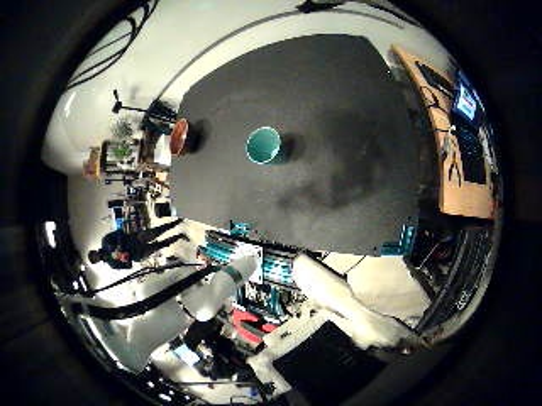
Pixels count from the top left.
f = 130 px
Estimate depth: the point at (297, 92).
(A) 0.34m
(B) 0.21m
A
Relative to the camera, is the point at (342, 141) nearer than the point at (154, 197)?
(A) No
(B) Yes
B
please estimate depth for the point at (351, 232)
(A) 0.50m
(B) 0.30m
B
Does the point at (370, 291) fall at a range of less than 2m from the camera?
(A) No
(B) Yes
B
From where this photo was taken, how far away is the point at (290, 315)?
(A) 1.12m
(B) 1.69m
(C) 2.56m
A
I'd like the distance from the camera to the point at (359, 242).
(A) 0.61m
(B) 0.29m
B
